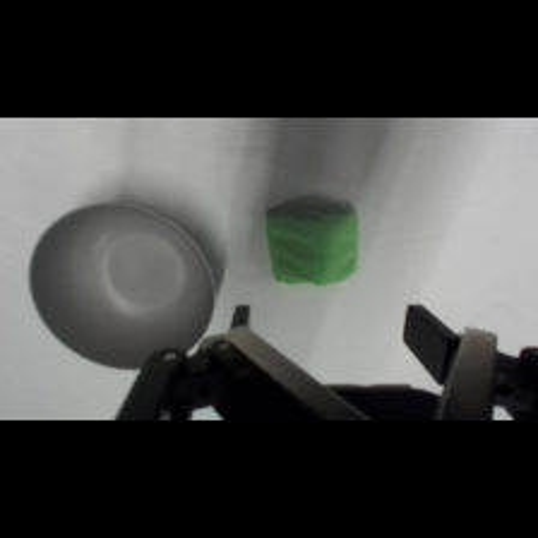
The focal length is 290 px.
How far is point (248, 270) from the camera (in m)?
0.350
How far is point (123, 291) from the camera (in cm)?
34.8
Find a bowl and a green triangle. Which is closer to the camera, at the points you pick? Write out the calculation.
Bowl: at (121, 282), depth ≈ 34.4 cm
Green triangle: at (313, 241), depth ≈ 29.5 cm
Comparison: 29.5 < 34.4
Answer: green triangle
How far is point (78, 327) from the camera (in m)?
0.317
